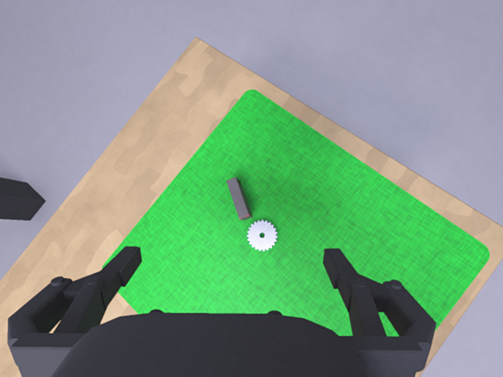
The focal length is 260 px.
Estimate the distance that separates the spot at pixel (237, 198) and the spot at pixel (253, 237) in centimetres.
~6.0 cm
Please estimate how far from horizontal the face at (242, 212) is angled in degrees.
~1 degree
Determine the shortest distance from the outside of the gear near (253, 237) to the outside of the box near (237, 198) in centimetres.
~0.8 cm
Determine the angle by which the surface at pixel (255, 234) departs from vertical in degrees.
~89 degrees
